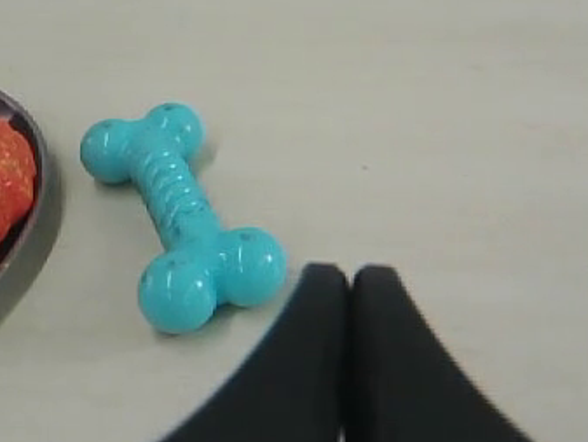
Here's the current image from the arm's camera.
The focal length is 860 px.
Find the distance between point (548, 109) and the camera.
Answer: 46.6 cm
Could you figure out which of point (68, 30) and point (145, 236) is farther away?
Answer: Point (68, 30)
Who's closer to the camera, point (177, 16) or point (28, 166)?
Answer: Point (28, 166)
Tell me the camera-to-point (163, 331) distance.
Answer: 35.2 cm
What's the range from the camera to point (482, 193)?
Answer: 41.5 cm
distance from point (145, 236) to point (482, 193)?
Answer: 16.1 cm
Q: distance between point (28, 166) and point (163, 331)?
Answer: 11.0 cm
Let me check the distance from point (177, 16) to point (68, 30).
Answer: 7.0 cm
